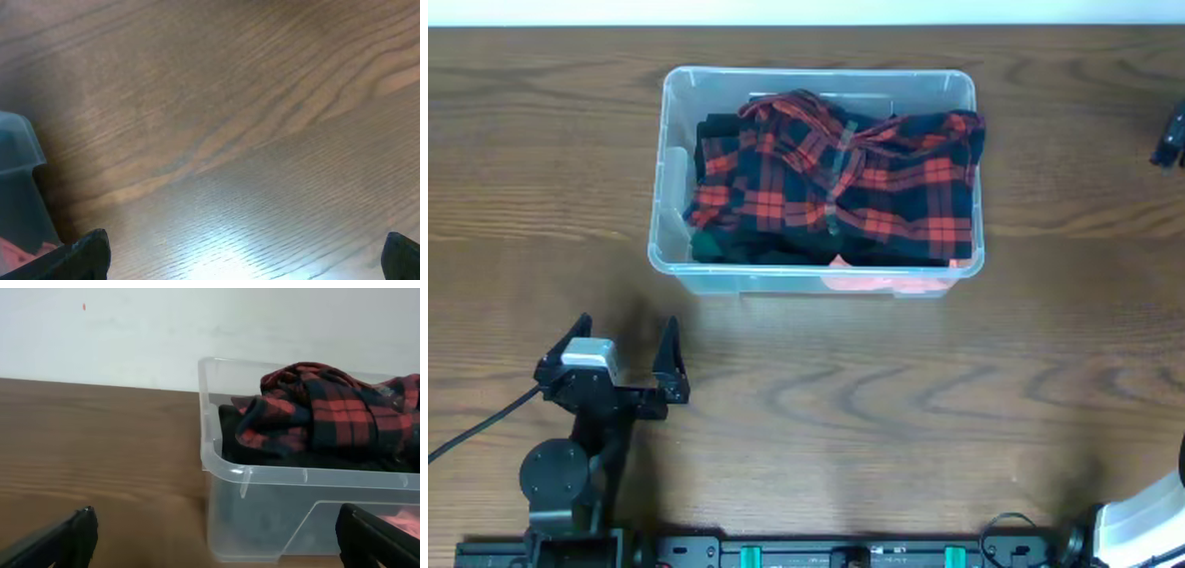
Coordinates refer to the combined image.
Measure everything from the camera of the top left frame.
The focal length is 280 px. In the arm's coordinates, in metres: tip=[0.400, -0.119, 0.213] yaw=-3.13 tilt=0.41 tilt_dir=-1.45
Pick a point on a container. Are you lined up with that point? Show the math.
Container: pixel (6, 180)
Spot straight below the gripper: (255, 177)
Gap right in the image ≈ -0.253 m
Gap up in the image ≈ 0.000 m
Image right, in the arm's axes = (cos(yaw), sin(yaw)) = (cos(-3.13), sin(-3.13)) = (-1.000, -0.012)
Image up, in the arm's axes = (-sin(yaw), cos(yaw)) = (0.012, -1.000)
Move = gap right × image right + gap up × image up = -0.253 × (-1.000, -0.012) + 0.000 × (0.012, -1.000) = (0.253, 0.003) m
Goal = tip + move = (0.400, -0.119) + (0.253, 0.003) = (0.653, -0.116) m
Distance to move = √(0.253² + 0.003²) = 0.253 m
Lined up (within 0.02 m)? 0.253 ≥ 0.02, so no
